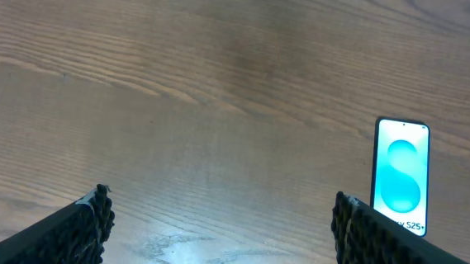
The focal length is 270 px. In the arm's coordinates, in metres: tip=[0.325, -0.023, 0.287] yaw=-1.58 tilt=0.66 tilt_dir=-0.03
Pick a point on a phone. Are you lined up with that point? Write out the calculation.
Phone: at (401, 153)
Where the gripper would land, going straight down: (220, 180)
Offset right in the image ~ 0.258 m
Offset up in the image ~ 0.038 m
Image right, in the arm's axes = (cos(yaw), sin(yaw)) = (cos(-1.58), sin(-1.58)) = (-0.009, -1.000)
Image up, in the arm's axes = (-sin(yaw), cos(yaw)) = (1.000, -0.009)
Move = offset right * image right + offset up * image up = 0.258 * (-0.009, -1.000) + 0.038 * (1.000, -0.009) = (0.036, -0.258) m
Goal = tip + move = (0.325, -0.023) + (0.036, -0.258) = (0.361, -0.281) m
Distance to move = sqrt(0.036**2 + (-0.258)**2) = 0.260 m
Lined up (within 0.02 m)? 0.260 >= 0.02, so no
